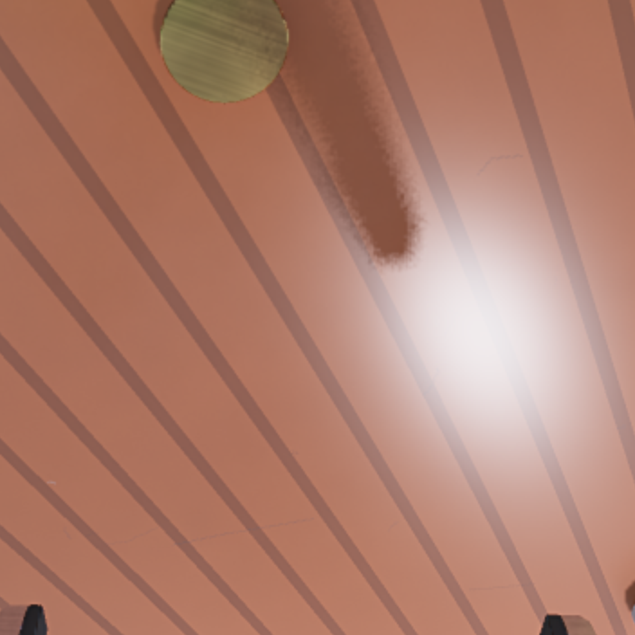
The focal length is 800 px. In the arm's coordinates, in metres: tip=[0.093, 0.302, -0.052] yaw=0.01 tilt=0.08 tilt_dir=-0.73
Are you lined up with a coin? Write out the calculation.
Coin: at (224, 38)
Spot straight below the gripper: (273, 418)
Error right in the image ≈ -0.009 m
Error up in the image ≈ 0.080 m
Image right, in the arm's axes = (cos(yaw), sin(yaw)) = (cos(0.01), sin(0.01)) = (1.000, 0.010)
Image up, in the arm's axes = (-sin(yaw), cos(yaw)) = (-0.010, 1.000)
Move = error right * image right + error up * image up = -0.009 * (1.000, 0.010) + 0.080 * (-0.010, 1.000) = (-0.010, 0.080) m
Target = tip + move = (0.093, 0.302) + (-0.010, 0.080) = (0.083, 0.382) m
Distance to move = sqrt((-0.010)^2 + 0.080^2) = 0.081 m
Lined up (within 0.02 m)? 0.081 >= 0.02, so no
